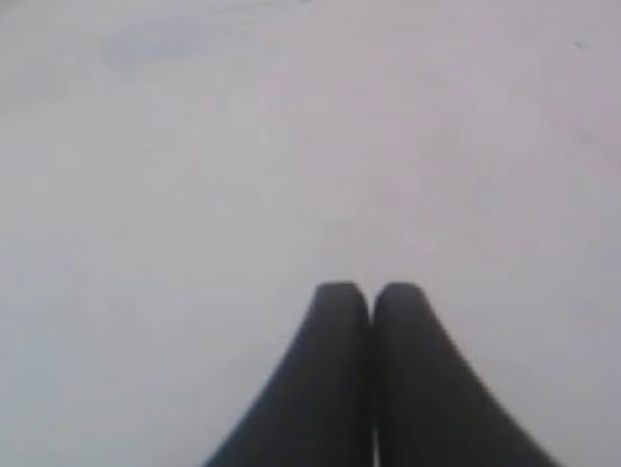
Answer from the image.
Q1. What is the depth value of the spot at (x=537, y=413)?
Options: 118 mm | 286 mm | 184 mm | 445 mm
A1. 286 mm

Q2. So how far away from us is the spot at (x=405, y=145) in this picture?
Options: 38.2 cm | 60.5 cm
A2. 38.2 cm

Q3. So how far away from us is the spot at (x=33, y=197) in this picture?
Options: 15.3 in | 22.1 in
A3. 15.3 in

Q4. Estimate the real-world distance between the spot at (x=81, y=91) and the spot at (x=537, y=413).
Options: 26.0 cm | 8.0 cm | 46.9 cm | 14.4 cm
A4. 26.0 cm

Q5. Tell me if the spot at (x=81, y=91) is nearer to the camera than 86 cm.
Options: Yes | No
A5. Yes

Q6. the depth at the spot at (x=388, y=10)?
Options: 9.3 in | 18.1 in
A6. 18.1 in

